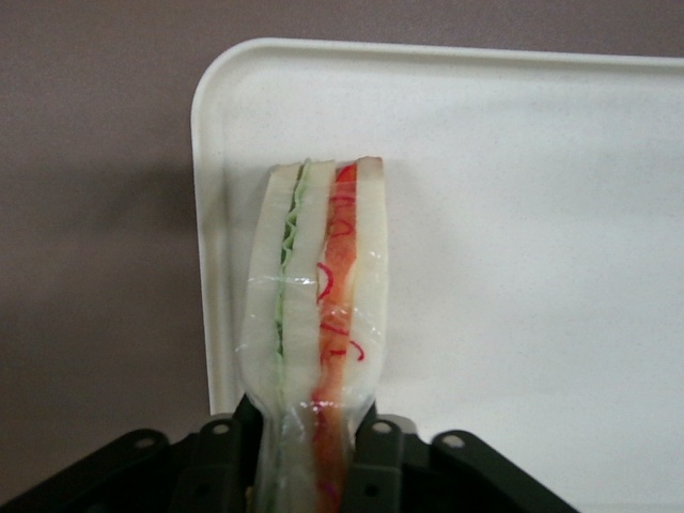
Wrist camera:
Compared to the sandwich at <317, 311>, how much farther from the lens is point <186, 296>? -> 67 mm
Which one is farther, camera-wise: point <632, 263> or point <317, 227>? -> Point <632, 263>
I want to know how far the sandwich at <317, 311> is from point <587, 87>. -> 160 mm
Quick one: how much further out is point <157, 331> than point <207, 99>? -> 35 mm
